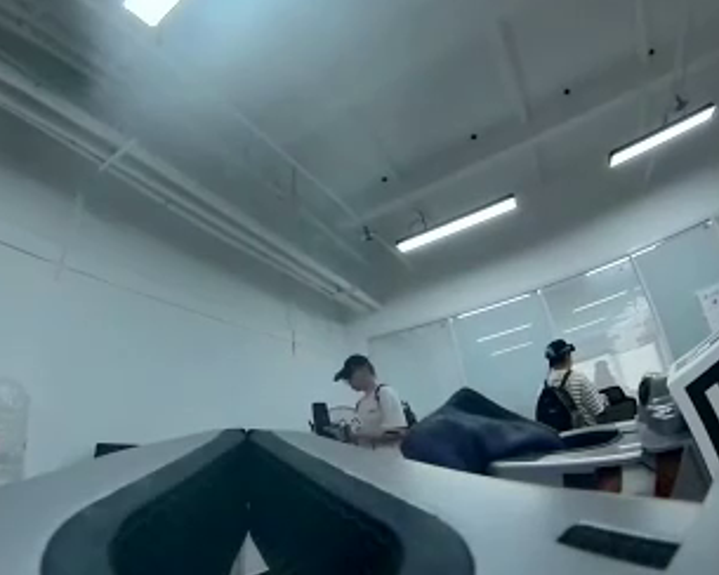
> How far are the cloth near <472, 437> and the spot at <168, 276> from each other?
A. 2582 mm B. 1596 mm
A
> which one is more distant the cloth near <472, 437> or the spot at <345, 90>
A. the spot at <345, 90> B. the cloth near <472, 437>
A
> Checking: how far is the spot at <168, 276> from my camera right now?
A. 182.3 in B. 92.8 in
B
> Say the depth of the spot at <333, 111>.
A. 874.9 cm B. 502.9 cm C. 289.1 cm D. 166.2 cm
C
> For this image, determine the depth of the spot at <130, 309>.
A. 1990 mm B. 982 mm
A
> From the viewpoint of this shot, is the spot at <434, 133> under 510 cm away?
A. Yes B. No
A
